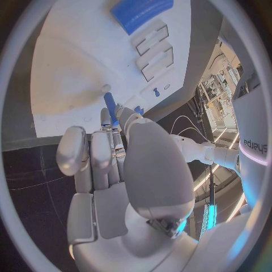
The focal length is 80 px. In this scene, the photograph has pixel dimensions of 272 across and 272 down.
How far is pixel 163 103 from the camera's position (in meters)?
0.374

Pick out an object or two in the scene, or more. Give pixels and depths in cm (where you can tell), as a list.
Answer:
- board [73, 68]: 7.3 cm
- peg [110, 108]

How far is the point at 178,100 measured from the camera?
0.410 meters

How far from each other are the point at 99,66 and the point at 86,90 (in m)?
0.047

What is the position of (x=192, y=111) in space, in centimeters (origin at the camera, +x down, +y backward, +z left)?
(-18.6, -58.6, -57.4)

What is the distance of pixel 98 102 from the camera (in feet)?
0.543

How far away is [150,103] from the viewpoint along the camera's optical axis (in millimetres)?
301

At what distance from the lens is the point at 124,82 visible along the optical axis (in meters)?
0.150

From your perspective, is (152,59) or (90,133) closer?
(152,59)

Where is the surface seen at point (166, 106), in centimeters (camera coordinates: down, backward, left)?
(-14.3, -42.6, -20.1)

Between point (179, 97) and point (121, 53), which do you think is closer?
point (121, 53)

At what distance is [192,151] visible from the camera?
0.324 metres

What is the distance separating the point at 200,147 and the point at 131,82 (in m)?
0.467

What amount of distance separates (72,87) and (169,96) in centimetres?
36.2

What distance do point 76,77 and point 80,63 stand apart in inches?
0.89

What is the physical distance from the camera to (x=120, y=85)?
153 mm

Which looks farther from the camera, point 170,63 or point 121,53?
point 170,63

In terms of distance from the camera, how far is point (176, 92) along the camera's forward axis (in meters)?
0.297
